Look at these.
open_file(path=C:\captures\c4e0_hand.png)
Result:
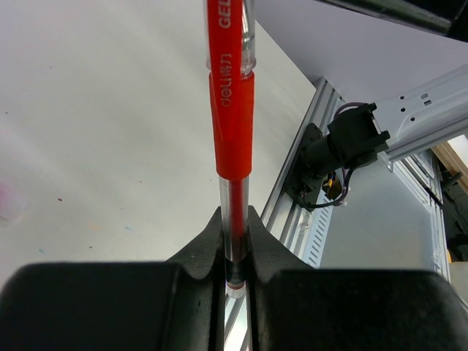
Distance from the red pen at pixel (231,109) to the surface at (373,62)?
~0.726 m

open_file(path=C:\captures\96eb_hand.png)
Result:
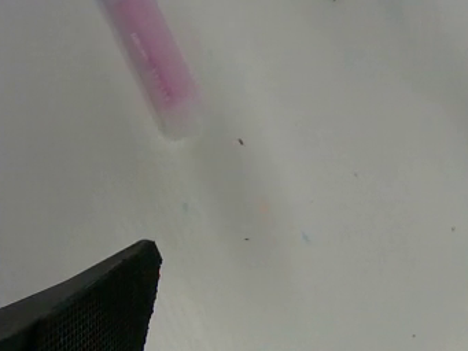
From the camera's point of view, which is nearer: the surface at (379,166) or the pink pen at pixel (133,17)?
the pink pen at pixel (133,17)

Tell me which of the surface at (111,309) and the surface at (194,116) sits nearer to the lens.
the surface at (111,309)

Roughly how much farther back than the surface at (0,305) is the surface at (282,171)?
~0.070 m

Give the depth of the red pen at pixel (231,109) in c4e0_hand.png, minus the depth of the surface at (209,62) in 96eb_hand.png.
-0.233 m

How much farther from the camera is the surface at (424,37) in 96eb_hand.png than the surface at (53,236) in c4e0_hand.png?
0.124 m

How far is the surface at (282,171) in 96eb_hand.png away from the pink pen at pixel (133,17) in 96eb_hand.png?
~0.115 m

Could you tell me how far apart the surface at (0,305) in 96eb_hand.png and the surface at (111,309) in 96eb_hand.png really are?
~0.143 m

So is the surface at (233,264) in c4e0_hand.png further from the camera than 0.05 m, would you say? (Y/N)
Y

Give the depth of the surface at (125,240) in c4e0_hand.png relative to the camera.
~0.294 m

